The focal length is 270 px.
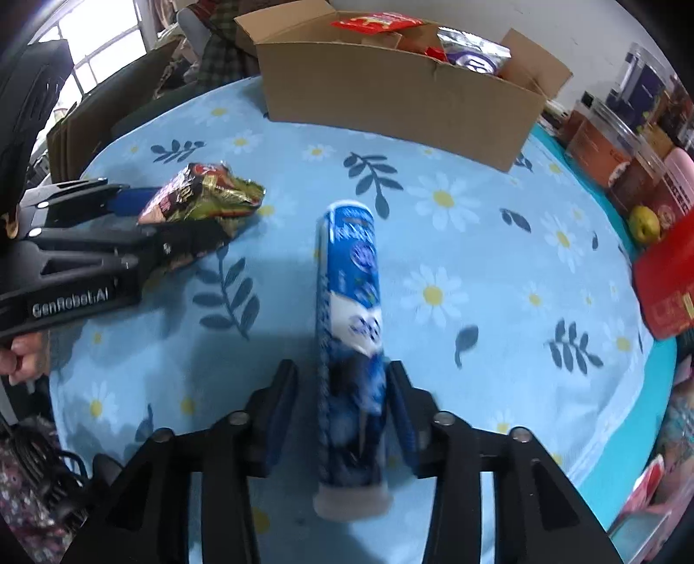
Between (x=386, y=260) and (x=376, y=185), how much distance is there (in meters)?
0.060

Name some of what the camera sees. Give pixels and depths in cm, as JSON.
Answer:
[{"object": "blue snack tube", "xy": [351, 330], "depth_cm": 10.4}]

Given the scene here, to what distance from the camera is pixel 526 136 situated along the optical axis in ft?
0.482

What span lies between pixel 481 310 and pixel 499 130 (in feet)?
0.477

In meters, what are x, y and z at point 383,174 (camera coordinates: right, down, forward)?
(0.029, -0.086, 0.175)

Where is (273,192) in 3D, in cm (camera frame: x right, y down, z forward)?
(-4.7, -7.0, 16.7)

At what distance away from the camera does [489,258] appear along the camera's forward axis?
5.85 inches

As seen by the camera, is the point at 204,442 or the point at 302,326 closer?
the point at 204,442

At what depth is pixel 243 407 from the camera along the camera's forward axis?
0.113 meters

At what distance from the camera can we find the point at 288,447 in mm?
107

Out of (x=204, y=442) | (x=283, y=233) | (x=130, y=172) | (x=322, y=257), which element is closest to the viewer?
(x=204, y=442)

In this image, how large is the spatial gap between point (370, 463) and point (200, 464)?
2.35 inches

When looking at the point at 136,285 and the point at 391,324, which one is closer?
the point at 136,285

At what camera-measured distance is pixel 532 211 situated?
168 mm

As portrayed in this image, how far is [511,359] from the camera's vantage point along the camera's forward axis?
0.123 metres

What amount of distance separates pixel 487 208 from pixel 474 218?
19mm

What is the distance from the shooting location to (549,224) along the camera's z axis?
0.538 ft

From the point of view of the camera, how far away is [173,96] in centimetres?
56.9
